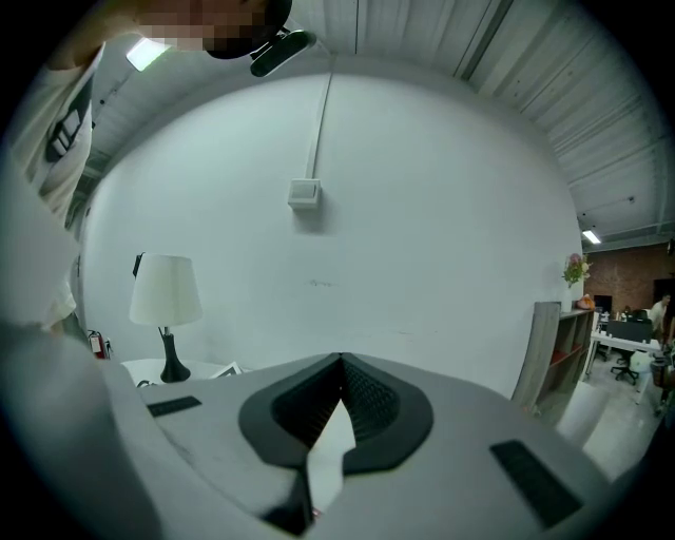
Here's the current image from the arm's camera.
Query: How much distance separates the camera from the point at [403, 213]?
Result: Around 46.3 centimetres.
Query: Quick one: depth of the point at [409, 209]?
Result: 46.3 centimetres from the camera.
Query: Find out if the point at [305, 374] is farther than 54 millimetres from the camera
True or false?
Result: True.
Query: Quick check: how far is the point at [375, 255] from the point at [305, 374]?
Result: roughly 41.7 centimetres
